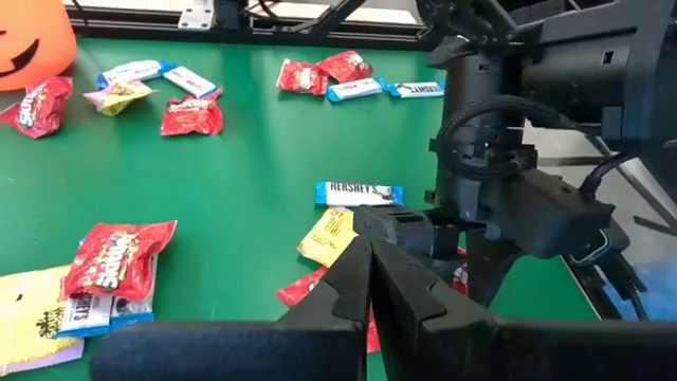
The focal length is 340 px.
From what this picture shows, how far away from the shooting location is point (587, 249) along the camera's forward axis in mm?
333

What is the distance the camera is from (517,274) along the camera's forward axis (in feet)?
1.101

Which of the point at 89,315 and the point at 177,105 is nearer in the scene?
the point at 89,315

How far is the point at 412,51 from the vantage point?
61.8 centimetres

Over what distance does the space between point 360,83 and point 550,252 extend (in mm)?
381

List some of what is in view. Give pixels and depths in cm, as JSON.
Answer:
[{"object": "white-and-blue bar", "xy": [360, 193], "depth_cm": 36.9}]

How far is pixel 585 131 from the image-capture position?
18.5cm

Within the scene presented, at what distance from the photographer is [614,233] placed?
0.318 m

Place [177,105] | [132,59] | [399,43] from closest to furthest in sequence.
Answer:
1. [177,105]
2. [132,59]
3. [399,43]

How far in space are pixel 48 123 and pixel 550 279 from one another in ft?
1.837

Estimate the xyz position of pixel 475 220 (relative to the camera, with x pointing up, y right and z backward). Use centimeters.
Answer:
(-1.9, 9.3, -23.6)

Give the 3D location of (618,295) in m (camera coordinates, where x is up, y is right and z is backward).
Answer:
(-0.097, 0.263, -0.322)

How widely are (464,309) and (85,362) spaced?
0.292 meters

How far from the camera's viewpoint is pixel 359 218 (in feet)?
0.782

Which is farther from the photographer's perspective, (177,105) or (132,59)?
(132,59)

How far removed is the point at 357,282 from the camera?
73 mm

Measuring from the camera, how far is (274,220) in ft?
1.129

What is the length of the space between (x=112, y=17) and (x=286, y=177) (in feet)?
1.461
